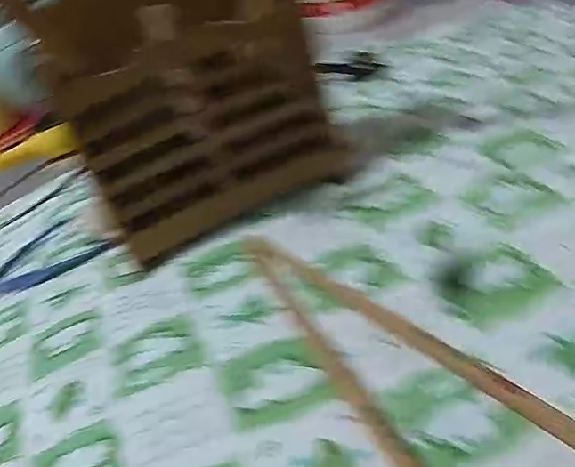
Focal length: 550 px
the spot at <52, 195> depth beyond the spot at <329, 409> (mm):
301
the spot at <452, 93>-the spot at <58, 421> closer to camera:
spot at <58, 421>
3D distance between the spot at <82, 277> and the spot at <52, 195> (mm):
198
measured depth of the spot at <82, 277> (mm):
324
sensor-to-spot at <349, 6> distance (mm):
690
